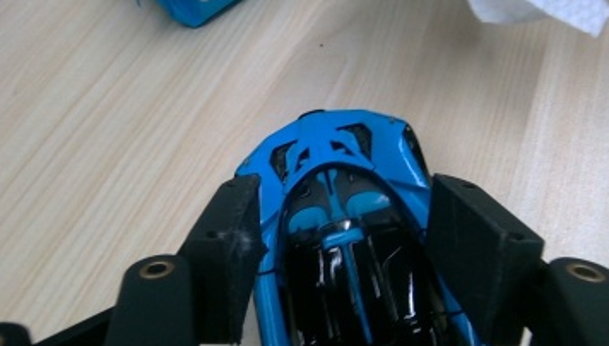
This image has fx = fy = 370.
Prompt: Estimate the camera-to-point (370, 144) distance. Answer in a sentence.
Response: Point (370, 144) has a depth from the camera of 131 mm.

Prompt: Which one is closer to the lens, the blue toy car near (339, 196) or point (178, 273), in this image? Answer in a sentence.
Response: Comparing the blue toy car near (339, 196) and point (178, 273), the smaller distance from the camera belongs to point (178, 273).

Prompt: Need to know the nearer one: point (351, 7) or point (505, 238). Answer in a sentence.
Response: Comparing point (351, 7) with point (505, 238), the nearer to the camera is point (505, 238).

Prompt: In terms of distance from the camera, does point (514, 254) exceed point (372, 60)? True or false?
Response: false

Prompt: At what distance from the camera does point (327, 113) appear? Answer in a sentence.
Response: From where the picture was taken, point (327, 113) is about 148 mm away.

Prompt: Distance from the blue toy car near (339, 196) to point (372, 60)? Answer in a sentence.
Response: distance from point (372, 60) to the blue toy car near (339, 196) is roughly 85 mm

